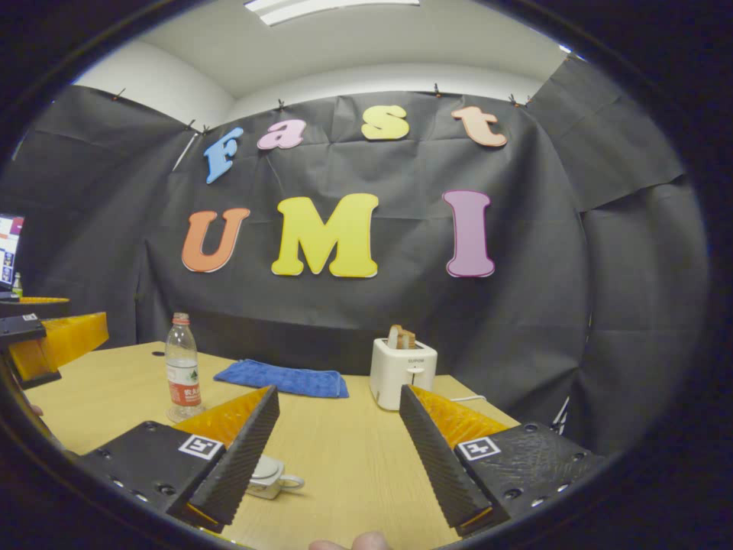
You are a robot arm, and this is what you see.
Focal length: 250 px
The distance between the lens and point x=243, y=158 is 89.5 centimetres.
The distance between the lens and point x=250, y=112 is 101.0 centimetres.
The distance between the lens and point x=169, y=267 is 79.0 centimetres.
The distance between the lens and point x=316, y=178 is 81.3 centimetres.
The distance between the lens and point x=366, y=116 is 85.5 centimetres.
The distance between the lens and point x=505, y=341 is 65.3 centimetres.
